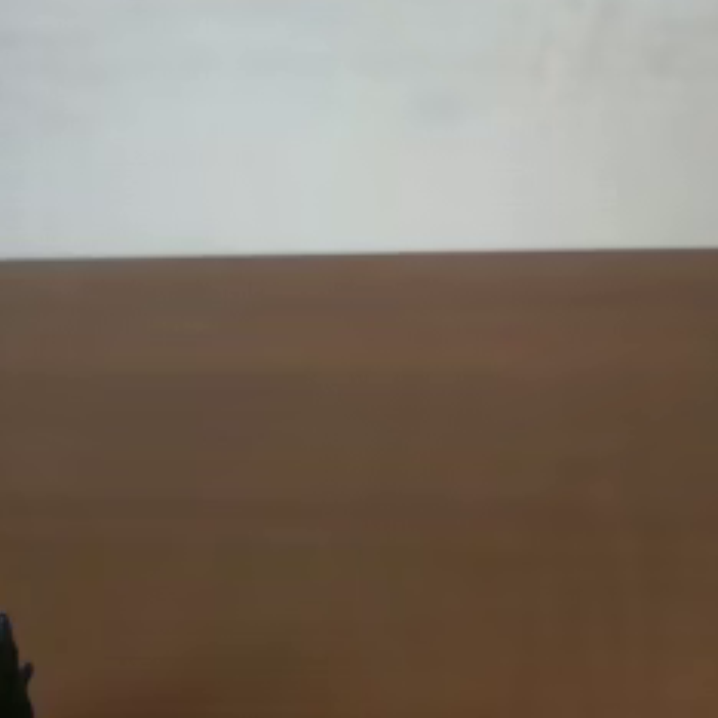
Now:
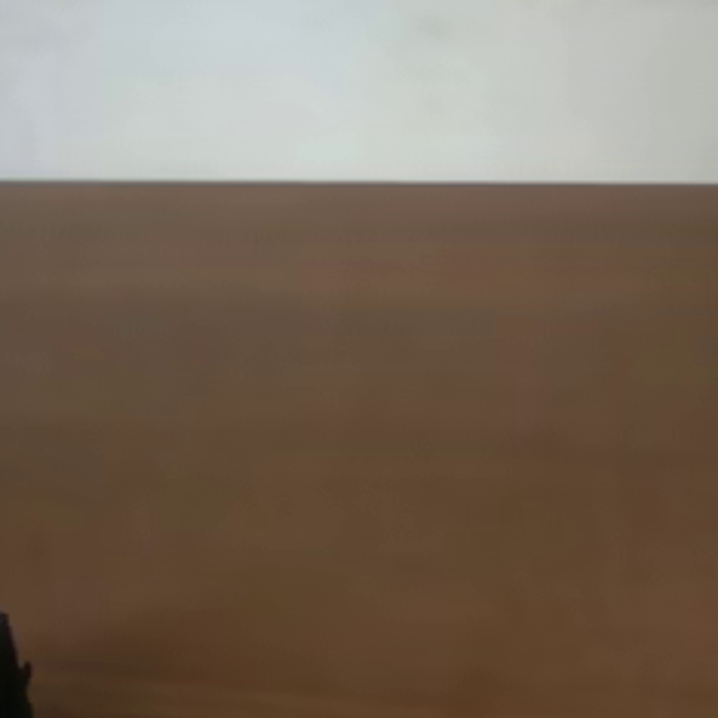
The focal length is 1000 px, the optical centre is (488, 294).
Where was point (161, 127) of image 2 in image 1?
[181, 204]
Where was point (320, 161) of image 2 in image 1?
[337, 233]
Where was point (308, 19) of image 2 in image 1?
[323, 97]
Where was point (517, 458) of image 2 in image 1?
[536, 528]
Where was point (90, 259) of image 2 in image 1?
[113, 335]
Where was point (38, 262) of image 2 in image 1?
[63, 339]
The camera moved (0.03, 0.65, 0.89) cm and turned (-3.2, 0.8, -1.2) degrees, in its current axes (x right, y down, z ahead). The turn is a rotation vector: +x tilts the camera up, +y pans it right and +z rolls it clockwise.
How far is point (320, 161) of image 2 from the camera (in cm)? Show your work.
Same point in image 1: (337, 233)
Lens distortion: small
Corrected for the turn = (337, 233) rotated by (3.2, -0.8, 1.2) degrees = (324, 173)
Shift in y = 173 - 161 = 12 px
Pixels from centre = 173 - 294 = -121 px
Depth = (focal length × move down - pixels from centre × move ahead) / shift = (1000 × 0.65 - (-121) × 0.89) / 12 = (650 - (-107.69)) / 12 = 757.69 / 12 = 63.1 cm
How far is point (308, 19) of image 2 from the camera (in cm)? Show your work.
Same point in image 1: (323, 97)
Lens distortion: small
Corrected for the turn = (323, 97) rotated by (3.2, -0.8, 1.2) degrees = (311, 34)
Shift in y = 34 - 19 = 15 px
Pixels from centre = 34 - 294 = -260 px
Depth = (focal length × move down - pixels from centre × move ahead) / shift = (1000 × 0.65 - (-260) × 0.89) / 15 = (650 - (-231.4)) / 15 = 881.4 / 15 = 58.8 cm
